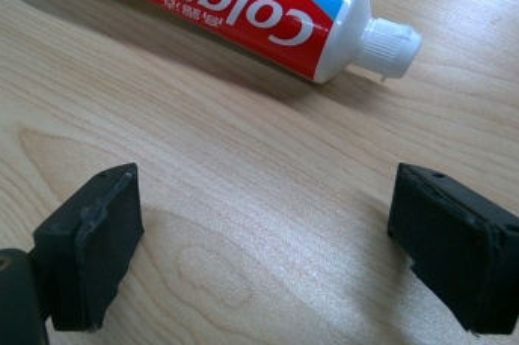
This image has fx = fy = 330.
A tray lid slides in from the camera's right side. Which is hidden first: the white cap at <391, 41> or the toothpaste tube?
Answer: the white cap
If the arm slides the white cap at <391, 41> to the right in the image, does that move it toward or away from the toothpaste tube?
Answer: away from
